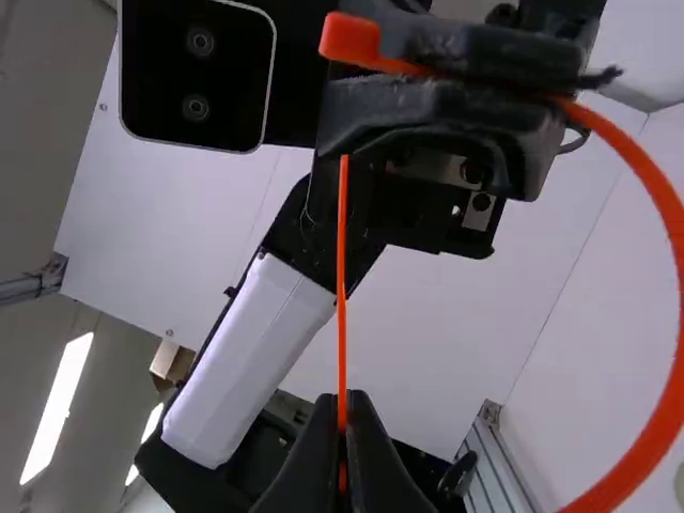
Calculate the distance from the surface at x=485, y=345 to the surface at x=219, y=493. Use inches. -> roughly 25.1 inches
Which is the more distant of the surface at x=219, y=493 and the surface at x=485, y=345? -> the surface at x=485, y=345
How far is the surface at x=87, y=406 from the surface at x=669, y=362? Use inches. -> roughly 120.0 inches
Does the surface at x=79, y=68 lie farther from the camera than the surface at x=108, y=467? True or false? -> false
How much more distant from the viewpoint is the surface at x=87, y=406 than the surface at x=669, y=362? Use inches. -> roughly 84.2 inches
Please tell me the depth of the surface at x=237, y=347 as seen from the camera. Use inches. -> roughly 10.7 inches
